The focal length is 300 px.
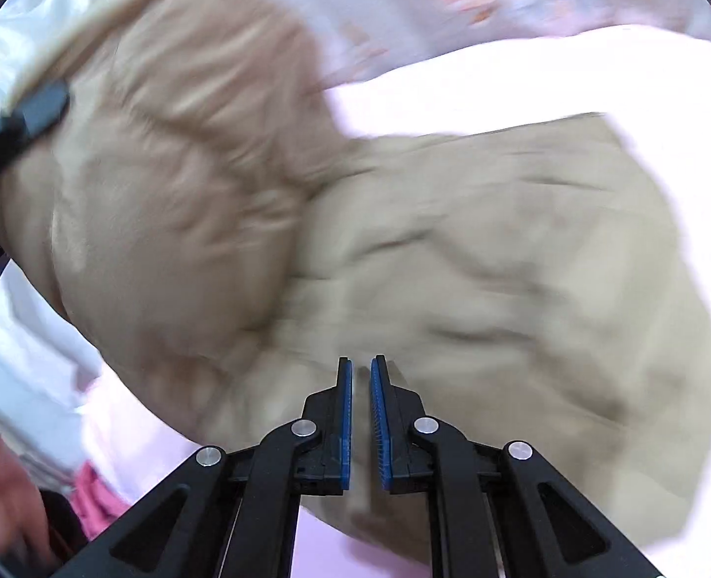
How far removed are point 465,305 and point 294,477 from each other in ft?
0.31

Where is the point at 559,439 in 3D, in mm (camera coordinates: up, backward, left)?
(-53, -82, -73)

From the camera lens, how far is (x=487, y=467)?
6.5 cm

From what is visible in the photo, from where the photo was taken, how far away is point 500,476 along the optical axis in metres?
0.06

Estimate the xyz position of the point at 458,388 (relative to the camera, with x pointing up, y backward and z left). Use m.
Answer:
(-0.038, -0.110, -0.040)

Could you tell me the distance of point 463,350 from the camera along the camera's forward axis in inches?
4.64

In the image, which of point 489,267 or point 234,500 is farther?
point 489,267

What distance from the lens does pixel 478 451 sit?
0.07 meters

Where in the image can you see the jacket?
[453, 256]

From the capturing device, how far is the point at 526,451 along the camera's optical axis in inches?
2.43

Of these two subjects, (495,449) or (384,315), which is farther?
(384,315)

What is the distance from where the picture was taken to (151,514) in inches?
1.60

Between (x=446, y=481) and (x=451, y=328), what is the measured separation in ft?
0.24

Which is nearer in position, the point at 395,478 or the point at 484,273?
the point at 395,478

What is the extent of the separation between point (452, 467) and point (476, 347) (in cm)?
6.5

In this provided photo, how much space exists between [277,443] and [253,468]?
1.0 centimetres

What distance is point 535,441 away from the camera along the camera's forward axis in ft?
0.28

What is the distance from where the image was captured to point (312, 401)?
9.4 centimetres

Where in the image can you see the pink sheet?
[502,74]
